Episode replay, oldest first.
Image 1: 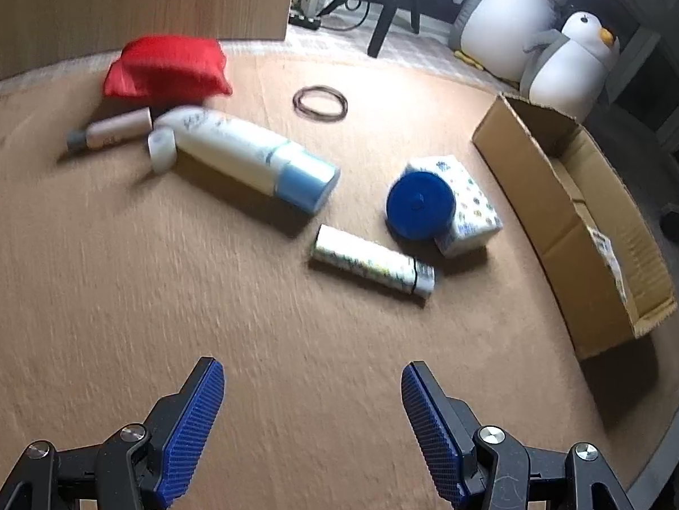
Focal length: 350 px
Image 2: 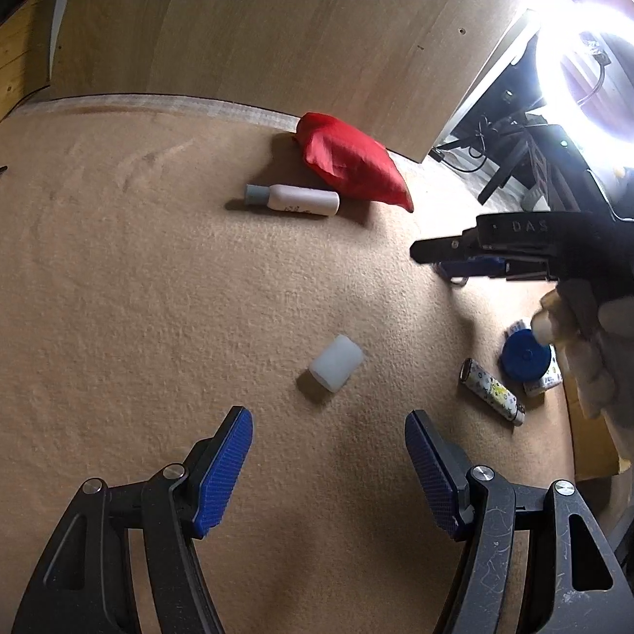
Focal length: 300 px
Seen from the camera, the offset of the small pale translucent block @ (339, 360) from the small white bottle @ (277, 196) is 43 millimetres right, 113 millimetres down and 30 millimetres back.
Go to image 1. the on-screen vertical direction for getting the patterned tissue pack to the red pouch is up
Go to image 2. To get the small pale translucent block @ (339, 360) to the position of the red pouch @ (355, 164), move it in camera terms 15 millimetres right, 149 millimetres up and 42 millimetres forward.
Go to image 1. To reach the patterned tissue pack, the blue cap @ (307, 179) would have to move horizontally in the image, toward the right.
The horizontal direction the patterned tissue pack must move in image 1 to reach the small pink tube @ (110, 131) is left.
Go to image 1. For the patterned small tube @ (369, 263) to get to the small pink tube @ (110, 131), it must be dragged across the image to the left.
